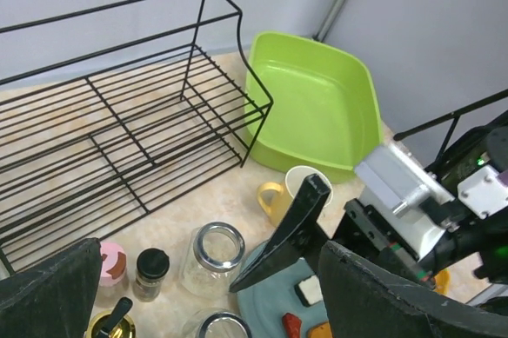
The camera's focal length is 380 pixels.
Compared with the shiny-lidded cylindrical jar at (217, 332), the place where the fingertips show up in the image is higher.
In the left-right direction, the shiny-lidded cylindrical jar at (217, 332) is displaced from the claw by 13 millimetres right.
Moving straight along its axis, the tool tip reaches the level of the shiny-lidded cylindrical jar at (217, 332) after 86 millimetres.
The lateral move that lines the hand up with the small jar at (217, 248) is 14 millimetres right.
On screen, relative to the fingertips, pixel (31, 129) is higher.
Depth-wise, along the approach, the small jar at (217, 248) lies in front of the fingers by 194 millimetres.
